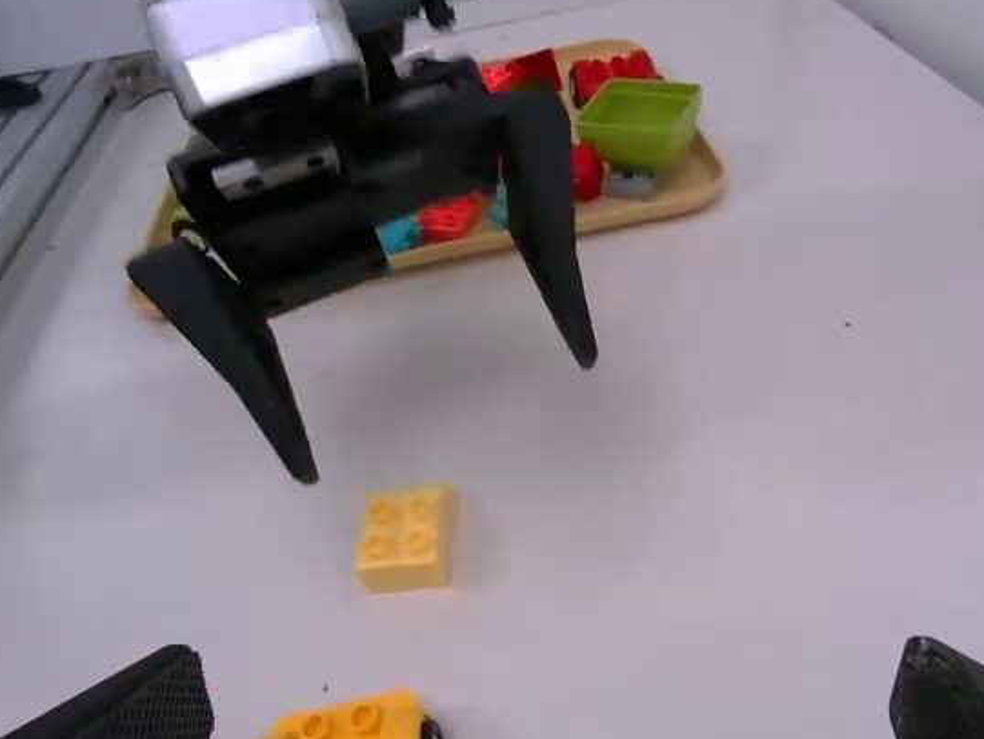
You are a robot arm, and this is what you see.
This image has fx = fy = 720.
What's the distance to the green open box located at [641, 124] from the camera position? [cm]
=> 45.7 centimeters from the camera.
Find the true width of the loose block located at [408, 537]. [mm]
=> It's about 36 millimeters across.
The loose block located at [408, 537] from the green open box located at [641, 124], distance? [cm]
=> I'd say 32.0 centimeters.
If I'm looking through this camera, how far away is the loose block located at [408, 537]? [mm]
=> I'd estimate 273 millimeters.
